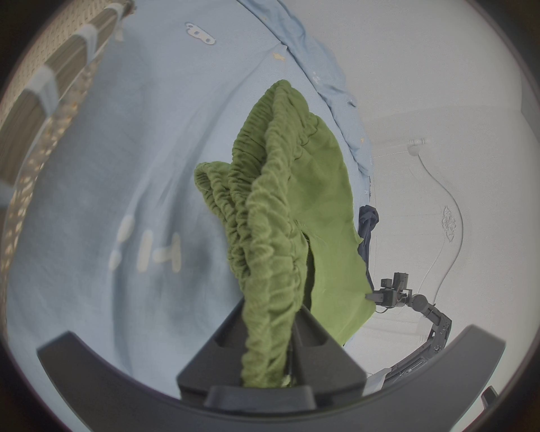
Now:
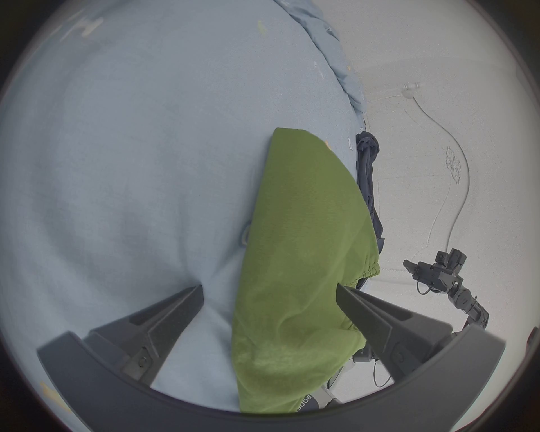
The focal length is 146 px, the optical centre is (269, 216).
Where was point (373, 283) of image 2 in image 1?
[363, 330]
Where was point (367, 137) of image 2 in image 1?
[369, 212]
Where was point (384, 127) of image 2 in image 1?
[387, 184]
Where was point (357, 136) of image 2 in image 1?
[360, 208]
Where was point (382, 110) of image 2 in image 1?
[387, 167]
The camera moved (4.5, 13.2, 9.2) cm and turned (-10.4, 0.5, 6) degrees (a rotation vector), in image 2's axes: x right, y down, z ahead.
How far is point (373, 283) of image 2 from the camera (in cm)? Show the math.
Match in image 1: (363, 330)
Lens distortion: too large to triangulate
Depth: about 69.5 cm
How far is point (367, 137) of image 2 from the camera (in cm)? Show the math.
Match in image 1: (369, 212)
Lens distortion: too large to triangulate
Depth: about 42.2 cm
